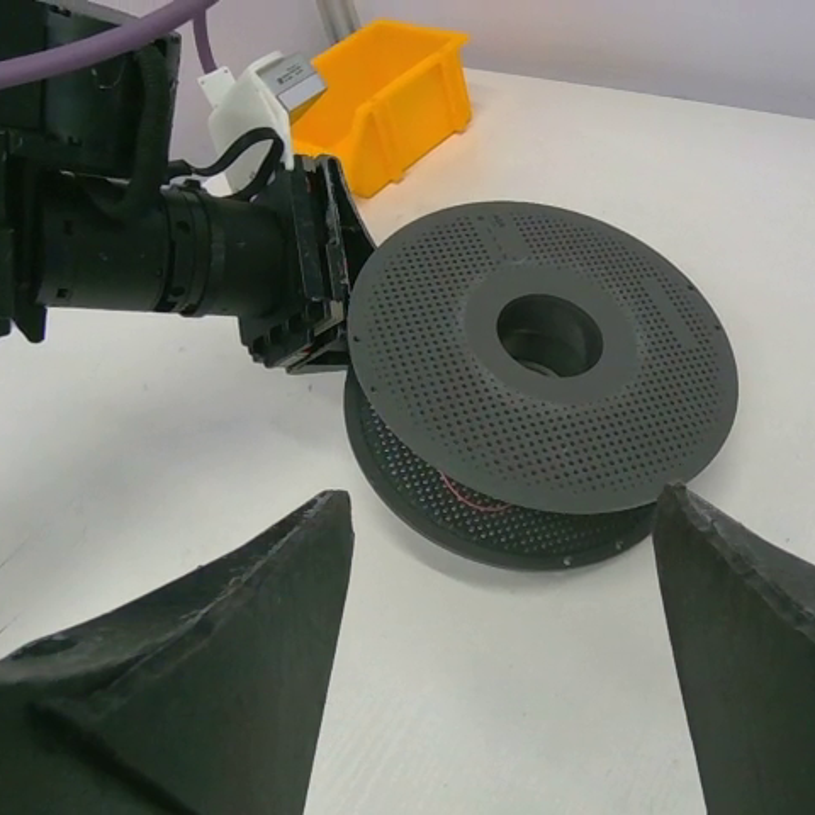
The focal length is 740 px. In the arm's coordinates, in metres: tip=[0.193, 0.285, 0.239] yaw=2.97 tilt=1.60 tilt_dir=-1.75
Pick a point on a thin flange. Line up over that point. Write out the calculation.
Thin flange: pixel (574, 442)
Where the gripper would land: (596, 790)
Error right in the image ~ 0.007 m, ignoring height (the point only appears left of the landing spot because of the viewpoint)
Error up in the image ~ 0.129 m
Image right, in the arm's axes = (cos(yaw), sin(yaw)) = (cos(2.97), sin(2.97)) = (-0.985, 0.171)
Image up, in the arm's axes = (-sin(yaw), cos(yaw)) = (-0.171, -0.985)
Move = error right * image right + error up * image up = 0.007 * (-0.985, 0.171) + 0.129 * (-0.171, -0.985) = (-0.029, -0.126) m
Goal = tip + move = (0.193, 0.285) + (-0.029, -0.126) = (0.164, 0.159) m
Length of the move = sqrt((-0.029)**2 + (-0.126)**2) = 0.129 m
Lined up before moving (within 0.02 m)? 0.129 >= 0.02, so no
